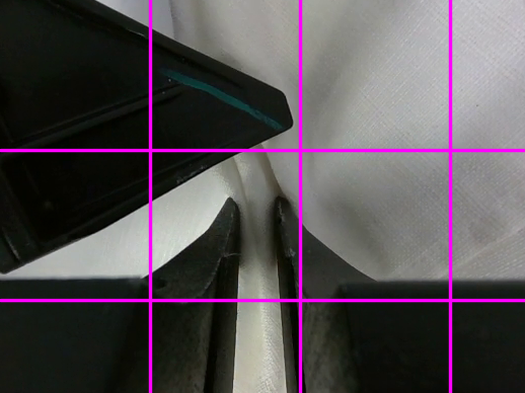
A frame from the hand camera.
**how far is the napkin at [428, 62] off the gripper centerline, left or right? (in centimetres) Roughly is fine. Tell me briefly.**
Just about 5 cm right.

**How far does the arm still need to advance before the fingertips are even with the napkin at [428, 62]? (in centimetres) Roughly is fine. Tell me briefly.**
Approx. 1 cm.

